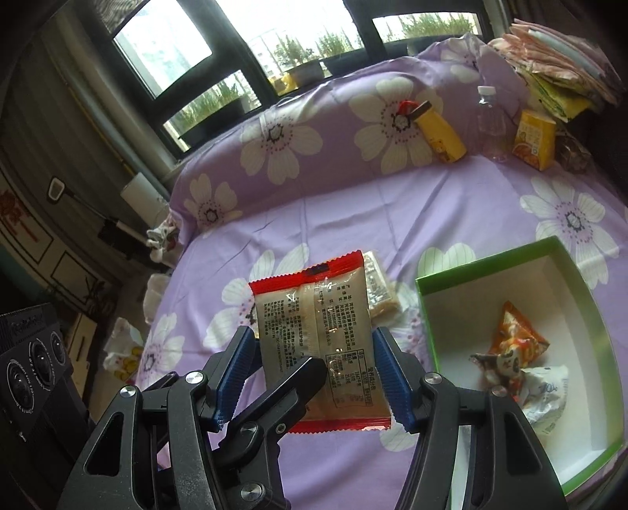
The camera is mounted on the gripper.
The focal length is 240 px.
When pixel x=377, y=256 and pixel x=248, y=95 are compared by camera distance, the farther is pixel x=248, y=95.
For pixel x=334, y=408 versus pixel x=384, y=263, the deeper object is pixel x=384, y=263.
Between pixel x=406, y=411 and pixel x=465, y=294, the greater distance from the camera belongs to pixel x=465, y=294.
